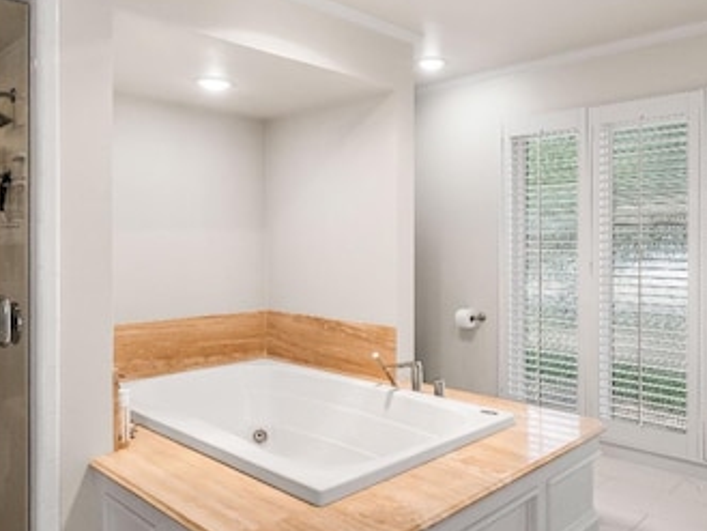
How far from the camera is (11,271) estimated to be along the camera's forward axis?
2.37 metres

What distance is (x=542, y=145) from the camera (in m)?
3.84

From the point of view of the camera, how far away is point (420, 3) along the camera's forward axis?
302cm

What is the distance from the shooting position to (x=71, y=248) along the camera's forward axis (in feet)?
7.59

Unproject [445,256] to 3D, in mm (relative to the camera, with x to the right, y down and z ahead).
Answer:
(681, -66, 4384)

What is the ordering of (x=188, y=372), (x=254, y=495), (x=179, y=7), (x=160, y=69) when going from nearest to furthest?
(x=254, y=495)
(x=179, y=7)
(x=160, y=69)
(x=188, y=372)

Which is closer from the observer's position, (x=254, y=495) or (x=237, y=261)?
(x=254, y=495)

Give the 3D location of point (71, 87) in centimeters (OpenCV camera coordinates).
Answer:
(-100, -64, 230)

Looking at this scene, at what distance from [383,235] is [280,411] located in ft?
3.91

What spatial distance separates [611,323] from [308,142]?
7.19ft

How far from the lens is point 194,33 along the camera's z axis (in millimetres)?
2621

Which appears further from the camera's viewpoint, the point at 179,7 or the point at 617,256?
the point at 617,256

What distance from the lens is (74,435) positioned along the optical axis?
7.67 feet

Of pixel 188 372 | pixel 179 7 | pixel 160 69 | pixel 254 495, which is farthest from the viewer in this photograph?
pixel 188 372

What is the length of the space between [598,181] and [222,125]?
95.9 inches

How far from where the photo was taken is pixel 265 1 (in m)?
2.81

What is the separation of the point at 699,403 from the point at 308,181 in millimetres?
2651

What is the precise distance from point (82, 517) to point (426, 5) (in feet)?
8.82

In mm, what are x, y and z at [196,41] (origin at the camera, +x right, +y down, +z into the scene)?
(-665, -969, 2717)

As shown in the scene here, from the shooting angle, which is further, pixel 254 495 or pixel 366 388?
pixel 366 388

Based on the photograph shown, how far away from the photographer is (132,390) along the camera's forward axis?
335cm

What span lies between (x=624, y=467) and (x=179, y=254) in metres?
2.98

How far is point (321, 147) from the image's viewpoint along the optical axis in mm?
3904
